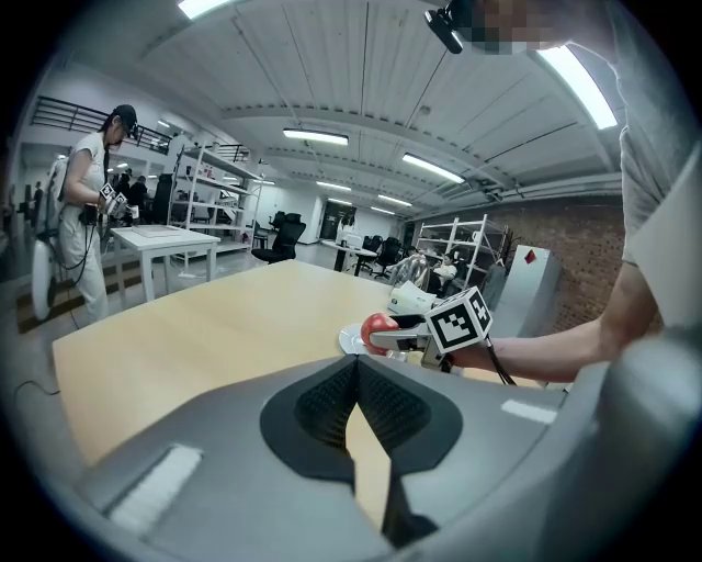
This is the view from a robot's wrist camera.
1. Tell me the distance from the viewpoint to the spot at pixel column 332, row 130. A rough figure will do. Spell it out.
Two hundred fifty centimetres.
2. depth from camera for the spot at pixel column 459, row 271
A rough figure will do. Spell it out.
Three hundred two centimetres.
3. Let me know the depth of the spot at pixel column 233, row 310. A rough figure will do. Spell it out.
Thirty-four centimetres.
4. Quick check: how far is the spot at pixel column 332, row 130 from the spot at pixel column 426, row 133? A rough figure will do. Spell it out.
One hundred sixty-nine centimetres.
5. In this picture, how far from the camera is the spot at pixel column 319, row 277? A rough figure will do. Spell it out.
Seventy-six centimetres.
6. What is the Euclidean distance between the spot at pixel column 233, row 310 and the spot at pixel column 363, row 218? A rough figure will do. Spell it out.
Five hundred eighteen centimetres.
